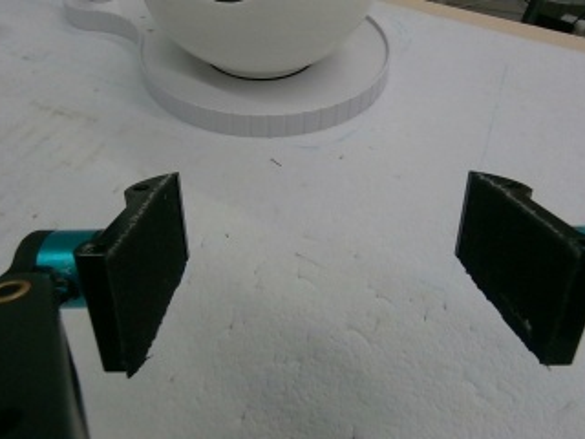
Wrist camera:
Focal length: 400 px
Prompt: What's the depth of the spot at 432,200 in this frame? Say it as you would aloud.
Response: twenty centimetres

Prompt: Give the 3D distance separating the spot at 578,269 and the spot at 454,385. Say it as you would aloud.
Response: nine centimetres

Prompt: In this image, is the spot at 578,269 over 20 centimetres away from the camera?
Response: no

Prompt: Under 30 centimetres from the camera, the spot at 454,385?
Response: yes

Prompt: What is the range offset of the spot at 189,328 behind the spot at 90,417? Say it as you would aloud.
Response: two centimetres

